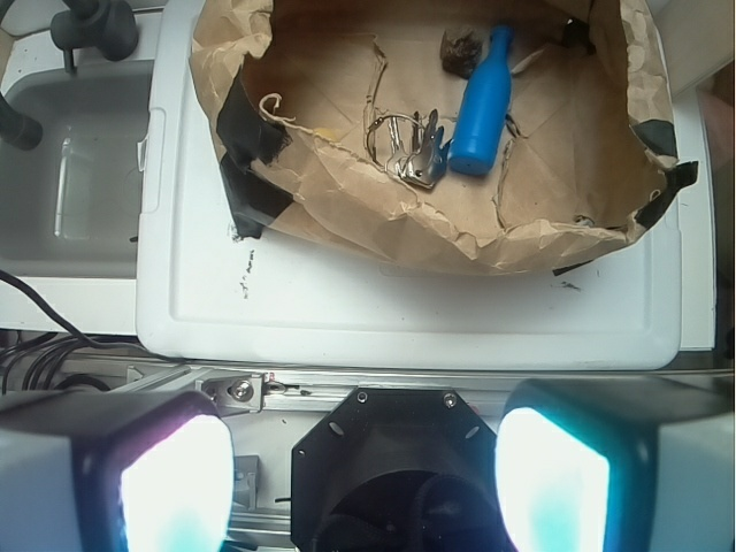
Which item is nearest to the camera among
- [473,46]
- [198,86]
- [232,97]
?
[232,97]

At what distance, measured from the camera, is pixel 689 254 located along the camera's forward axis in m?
0.276

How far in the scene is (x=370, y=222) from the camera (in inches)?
6.78

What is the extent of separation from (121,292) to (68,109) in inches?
7.92

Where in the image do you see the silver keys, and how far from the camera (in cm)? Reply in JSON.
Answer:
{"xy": [412, 146], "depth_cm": 28.1}

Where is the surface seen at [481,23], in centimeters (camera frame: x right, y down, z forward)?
(10.1, -19.8, 27.8)

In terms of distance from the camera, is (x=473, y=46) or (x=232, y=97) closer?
(x=232, y=97)

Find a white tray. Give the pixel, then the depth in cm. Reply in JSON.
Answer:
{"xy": [401, 309], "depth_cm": 27.6}

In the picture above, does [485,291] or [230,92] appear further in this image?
[485,291]

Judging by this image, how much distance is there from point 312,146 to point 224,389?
19.4 centimetres

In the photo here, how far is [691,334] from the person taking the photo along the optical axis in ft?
0.892

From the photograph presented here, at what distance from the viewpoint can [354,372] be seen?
27.4 centimetres

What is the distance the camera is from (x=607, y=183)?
0.250 meters

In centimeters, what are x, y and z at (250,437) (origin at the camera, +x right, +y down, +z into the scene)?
(-7.4, 11.6, 27.9)

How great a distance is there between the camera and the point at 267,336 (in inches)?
10.89

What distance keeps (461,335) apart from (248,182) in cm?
17.7

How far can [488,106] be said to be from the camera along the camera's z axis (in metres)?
0.257

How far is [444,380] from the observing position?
0.890 feet

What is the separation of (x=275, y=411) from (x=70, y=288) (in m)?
0.202
